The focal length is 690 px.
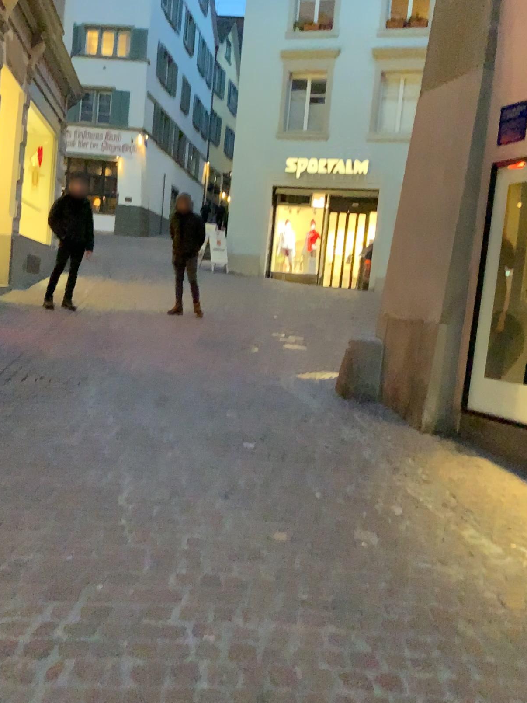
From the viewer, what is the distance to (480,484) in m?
4.27

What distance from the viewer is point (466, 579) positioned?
295cm

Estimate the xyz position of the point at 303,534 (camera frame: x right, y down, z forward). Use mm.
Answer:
(180, 832, 3152)

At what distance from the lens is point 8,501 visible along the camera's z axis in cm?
306

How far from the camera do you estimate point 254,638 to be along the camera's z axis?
2.23 m

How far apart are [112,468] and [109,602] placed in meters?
1.35

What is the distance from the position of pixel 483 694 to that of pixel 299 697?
62cm

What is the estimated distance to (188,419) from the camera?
15.6 feet

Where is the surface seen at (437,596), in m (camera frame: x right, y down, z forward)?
(0.70, 0.98, 2.75)

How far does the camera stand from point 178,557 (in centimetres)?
273

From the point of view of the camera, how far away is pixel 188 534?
2.97 m

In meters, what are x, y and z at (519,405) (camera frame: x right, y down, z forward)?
(1.71, 0.37, 4.61)

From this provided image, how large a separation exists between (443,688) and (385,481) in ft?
6.27

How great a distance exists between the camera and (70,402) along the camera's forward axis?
4.79m

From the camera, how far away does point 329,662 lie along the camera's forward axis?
2.18m
